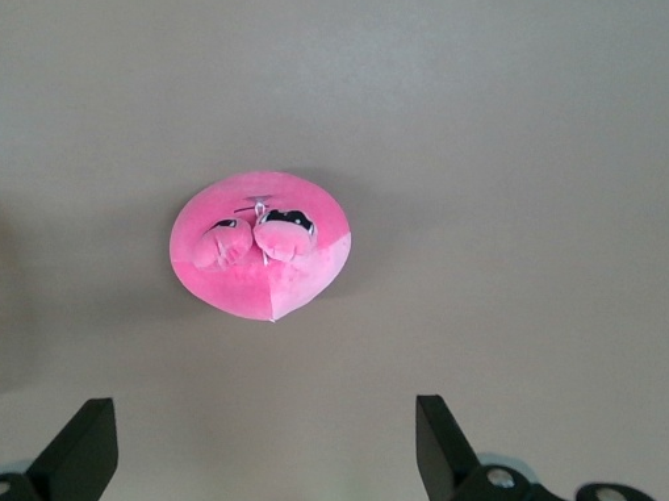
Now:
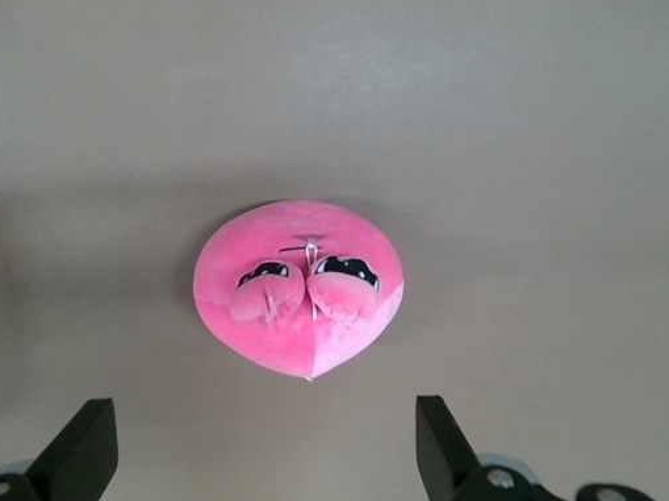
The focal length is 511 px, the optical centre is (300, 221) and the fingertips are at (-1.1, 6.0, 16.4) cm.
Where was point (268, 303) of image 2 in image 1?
[218, 248]
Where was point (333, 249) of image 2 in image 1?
[279, 206]
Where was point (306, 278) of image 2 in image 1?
[253, 228]
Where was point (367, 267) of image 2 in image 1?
[304, 216]
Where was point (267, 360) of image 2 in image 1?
[234, 307]
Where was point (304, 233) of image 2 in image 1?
[254, 195]
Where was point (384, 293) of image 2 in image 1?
[325, 239]
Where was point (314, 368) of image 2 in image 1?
[273, 309]
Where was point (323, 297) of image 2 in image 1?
[266, 241]
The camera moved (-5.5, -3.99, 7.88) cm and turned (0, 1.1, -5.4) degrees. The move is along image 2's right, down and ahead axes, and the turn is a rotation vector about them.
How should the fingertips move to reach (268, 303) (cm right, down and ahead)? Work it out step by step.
In image 1: (218, 248)
Lens distortion: small
With the camera's turn undone = (218, 248) rotated by (0, -1.1, 5.4) degrees = (206, 240)
Disparity in y = 240 - 303 = -63 px
Pixels from centre = 240 - 221 = 19 px
Depth = (focal length * move down - pixels from centre * move ahead) / disparity = (511 * (-3.99) - 19 * 7.88) / (-63) = (-2038.89 - 149.72) / (-63) = -2188.61 / (-63) = 34.7 cm
Right of the camera = (x - centre x) * depth / focal length = (268 - 300) * 34.7 / 511 = -2.2 cm
Down from the camera = (y - centre y) * depth / focal length = (303 - 221) * 34.7 / 511 = 5.6 cm
From the fingertips = (right, down, depth) - fingertips = (-2.2, 5.6, 34.7) - (-1.1, 6.0, 16.4) = (-1.1, -0.4, 18.3) cm
Between the fingers? no
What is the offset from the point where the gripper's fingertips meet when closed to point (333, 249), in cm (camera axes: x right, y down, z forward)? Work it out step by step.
In image 1: (279, 206)
Lens distortion: small
With the camera's turn undone = (279, 206) rotated by (0, -1.1, 5.4) degrees = (271, 204)
Disparity in x = 271 - 333 = -62 px
Pixels from centre = 271 - 300 = -29 px
Depth = (focal length * move right - pixels from centre * move ahead) / disparity = (511 * (-5.5) - (-29) * 7.88) / (-62) = (-2810.5 - (-228.52)) / (-62) = -2581.98 / (-62) = 41.6 cm
Right of the camera = (x - centre x) * depth / focal length = (333 - 300) * 41.6 / 511 = 2.7 cm
Down from the camera = (y - centre y) * depth / focal length = (249 - 221) * 41.6 / 511 = 2.3 cm
From the fingertips = (right, down, depth) - fingertips = (2.7, 2.3, 41.6) - (-1.1, 6.0, 16.4) = (3.8, -3.7, 25.2) cm
Between the fingers? no
